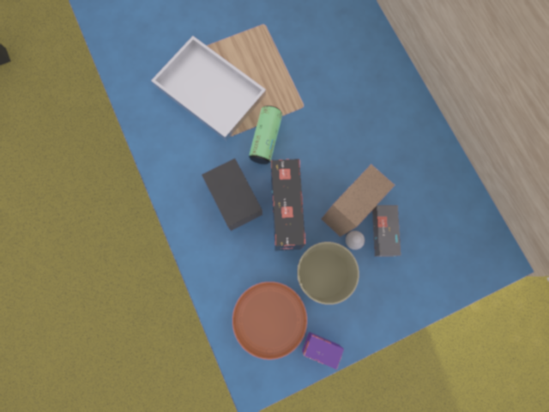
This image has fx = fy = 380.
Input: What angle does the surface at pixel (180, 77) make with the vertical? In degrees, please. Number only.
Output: 90
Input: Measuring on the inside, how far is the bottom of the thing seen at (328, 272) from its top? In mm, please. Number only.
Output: 80
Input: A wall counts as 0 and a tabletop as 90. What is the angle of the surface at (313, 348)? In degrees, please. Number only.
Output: 90
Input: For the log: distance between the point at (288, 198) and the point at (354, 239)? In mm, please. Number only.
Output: 193
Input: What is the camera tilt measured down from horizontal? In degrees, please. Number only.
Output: 79
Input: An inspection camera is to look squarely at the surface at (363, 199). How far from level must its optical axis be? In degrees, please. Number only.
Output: 90
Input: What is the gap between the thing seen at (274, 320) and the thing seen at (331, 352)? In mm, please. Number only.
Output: 10
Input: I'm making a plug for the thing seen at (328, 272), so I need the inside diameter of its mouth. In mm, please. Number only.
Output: 124
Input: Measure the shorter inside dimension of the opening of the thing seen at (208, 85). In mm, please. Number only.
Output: 145
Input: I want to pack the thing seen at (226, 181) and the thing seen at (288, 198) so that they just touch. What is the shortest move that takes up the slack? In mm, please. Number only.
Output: 25
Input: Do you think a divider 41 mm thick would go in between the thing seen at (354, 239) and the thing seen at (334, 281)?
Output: No
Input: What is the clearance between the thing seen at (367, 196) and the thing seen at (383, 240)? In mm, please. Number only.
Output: 10
